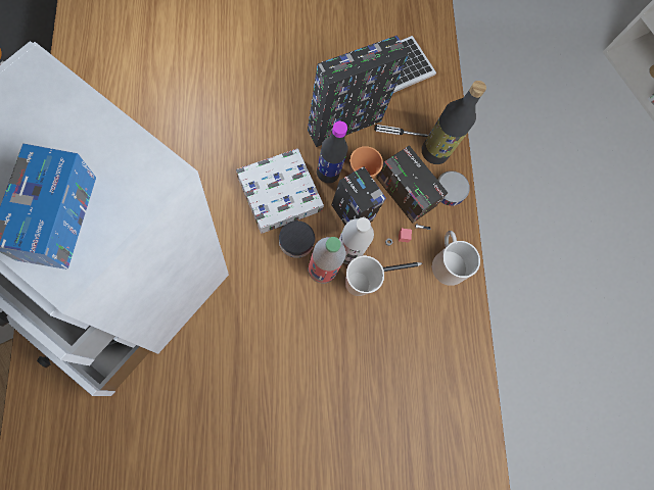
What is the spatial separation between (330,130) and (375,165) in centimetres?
14.1

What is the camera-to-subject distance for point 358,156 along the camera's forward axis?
1303mm

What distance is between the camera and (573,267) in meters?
2.35

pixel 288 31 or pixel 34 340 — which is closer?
pixel 34 340

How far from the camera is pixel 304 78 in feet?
4.62

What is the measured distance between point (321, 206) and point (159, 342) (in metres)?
0.48

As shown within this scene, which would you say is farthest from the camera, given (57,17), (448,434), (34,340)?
(57,17)

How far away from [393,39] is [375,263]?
0.49m

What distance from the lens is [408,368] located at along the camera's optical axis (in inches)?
48.09

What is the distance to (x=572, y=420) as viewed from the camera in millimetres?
2164

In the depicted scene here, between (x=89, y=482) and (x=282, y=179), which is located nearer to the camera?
(x=89, y=482)

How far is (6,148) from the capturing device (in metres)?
0.67

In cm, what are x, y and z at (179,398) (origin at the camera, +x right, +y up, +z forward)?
(-32.1, -33.4, 114.9)

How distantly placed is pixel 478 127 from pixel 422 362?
5.265 feet

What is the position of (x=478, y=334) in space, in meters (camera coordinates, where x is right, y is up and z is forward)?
(0.363, -0.214, 1.262)

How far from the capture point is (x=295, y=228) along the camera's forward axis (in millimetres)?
1250

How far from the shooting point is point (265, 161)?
50.43 inches
